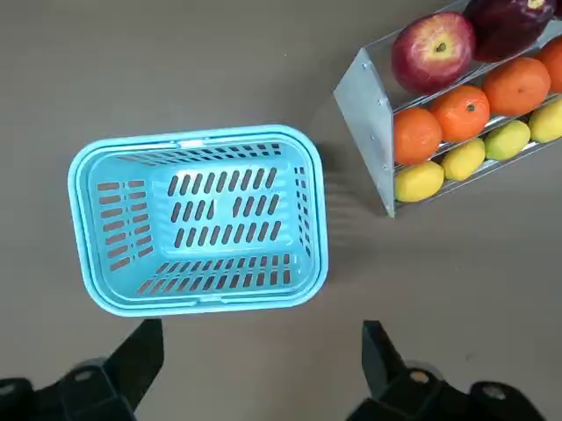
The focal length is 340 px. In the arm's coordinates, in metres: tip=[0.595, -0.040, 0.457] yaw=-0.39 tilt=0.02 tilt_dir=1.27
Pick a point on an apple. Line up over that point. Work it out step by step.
Apple: at (434, 47)
Where the gripper would land: (282, 216)
Gap right in the picture ≈ 0.152 m
Gap up in the picture ≈ 0.193 m
Picture right, in the arm's axes = (cos(yaw), sin(yaw)) = (cos(-0.39), sin(-0.39)) = (0.925, -0.380)
Picture up, in the arm's axes = (-sin(yaw), cos(yaw)) = (0.380, 0.925)
Move = gap right × picture right + gap up × picture up = 0.152 × (0.925, -0.380) + 0.193 × (0.380, 0.925) = (0.214, 0.121) m
New position = tip + move = (0.595, -0.040) + (0.214, 0.121) = (0.809, 0.081) m
Length of the move = √(0.214² + 0.121²) = 0.246 m
Lined up before the move (within 0.02 m)? 0.246 ≥ 0.02, so no
